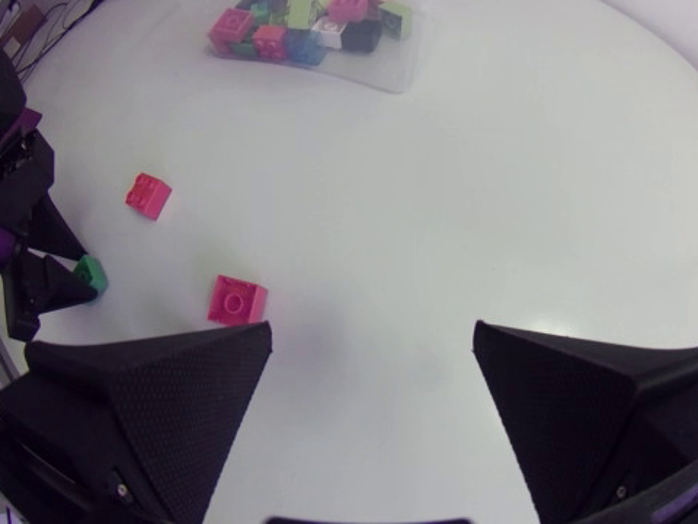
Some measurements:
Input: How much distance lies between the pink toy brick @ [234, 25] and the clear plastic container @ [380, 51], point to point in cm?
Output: 14.5
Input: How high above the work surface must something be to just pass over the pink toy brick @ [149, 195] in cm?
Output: 2.3
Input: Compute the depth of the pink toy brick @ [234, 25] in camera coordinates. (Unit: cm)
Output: 23.6
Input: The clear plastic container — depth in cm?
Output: 22.4
